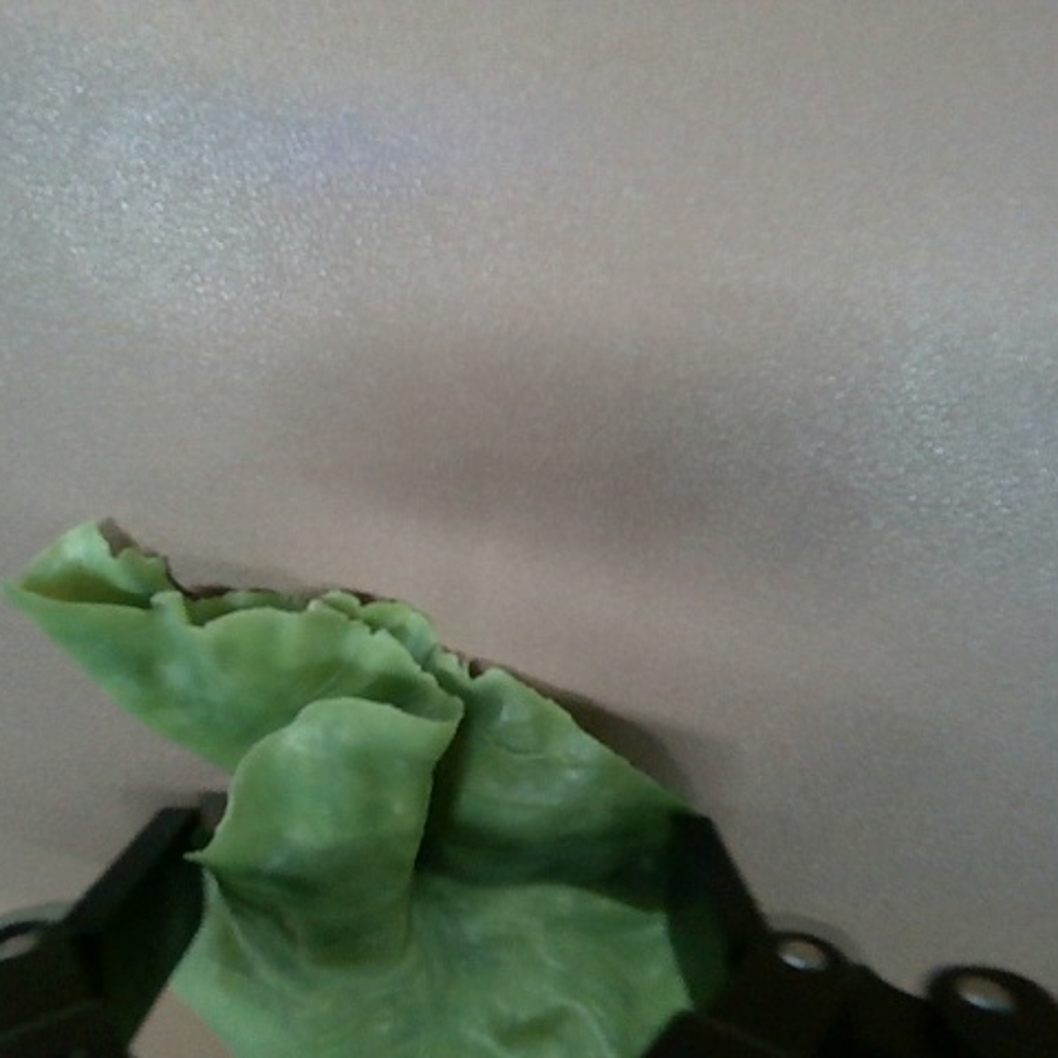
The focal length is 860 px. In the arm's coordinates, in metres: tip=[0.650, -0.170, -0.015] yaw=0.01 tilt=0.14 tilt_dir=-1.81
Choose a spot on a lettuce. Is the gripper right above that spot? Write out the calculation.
Lettuce: pixel (441, 869)
Where the gripper would land: (436, 861)
Gap right in the picture ≈ 0.003 m
Gap up in the picture ≈ 0.010 m
Picture right, in the arm's axes = (cos(yaw), sin(yaw)) = (cos(0.01), sin(0.01)) = (1.000, 0.010)
Picture up, in the arm's axes = (-sin(yaw), cos(yaw)) = (-0.010, 1.000)
Move = gap right × picture right + gap up × picture up = 0.003 × (1.000, 0.010) + 0.010 × (-0.010, 1.000) = (0.003, 0.010) m
New position = tip + move = (0.650, -0.170) + (0.003, 0.010) = (0.653, -0.160) m
Distance to move = √(0.003² + 0.010²) = 0.010 m
Lined up (within 0.02 m)? 0.010 < 0.02, so yes
